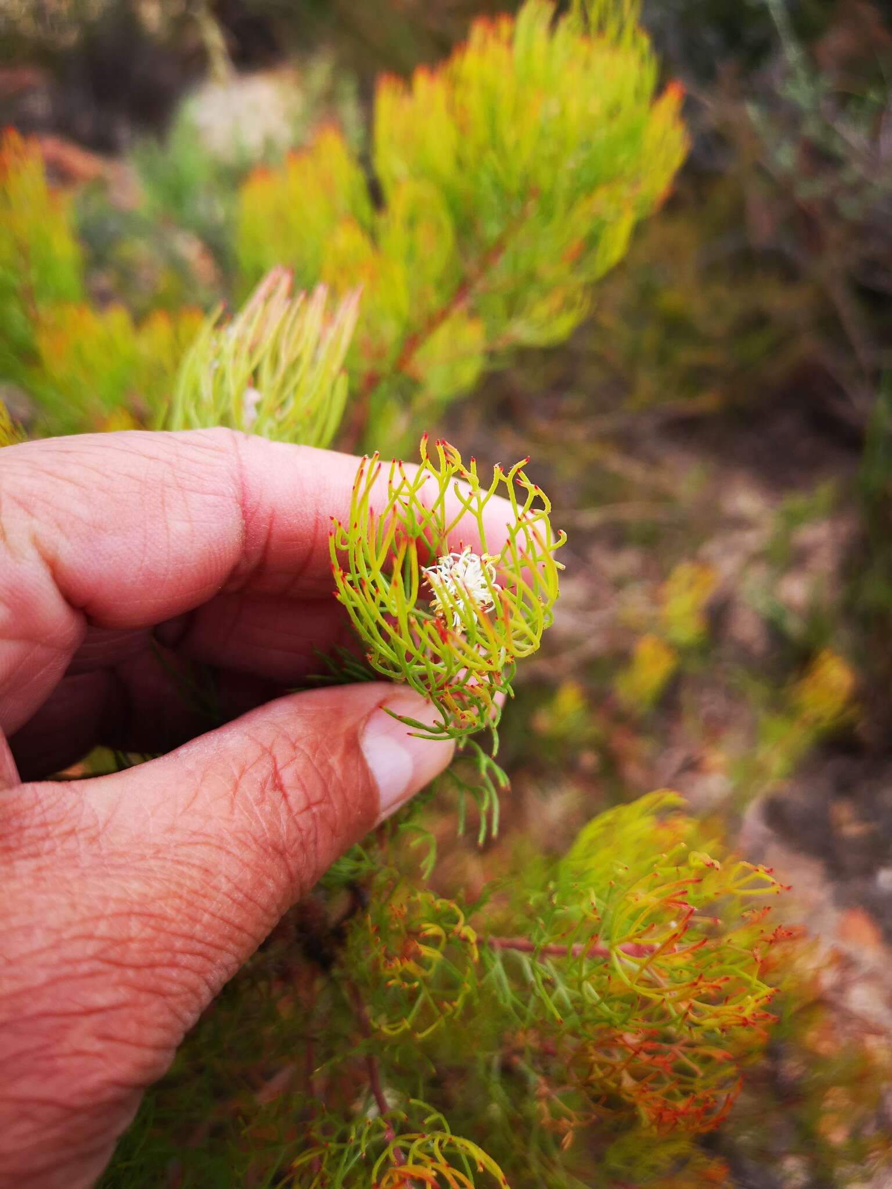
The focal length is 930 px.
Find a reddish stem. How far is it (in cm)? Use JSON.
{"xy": [374, 1068], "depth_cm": 16.4}
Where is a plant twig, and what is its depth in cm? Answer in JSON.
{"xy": [568, 949], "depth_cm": 15.3}
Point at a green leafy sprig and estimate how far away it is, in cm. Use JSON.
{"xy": [448, 580], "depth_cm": 13.6}
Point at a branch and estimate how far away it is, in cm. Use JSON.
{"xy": [433, 324], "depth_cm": 24.4}
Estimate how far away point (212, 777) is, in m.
0.148
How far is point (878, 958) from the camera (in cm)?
28.9
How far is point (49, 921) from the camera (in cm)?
12.8
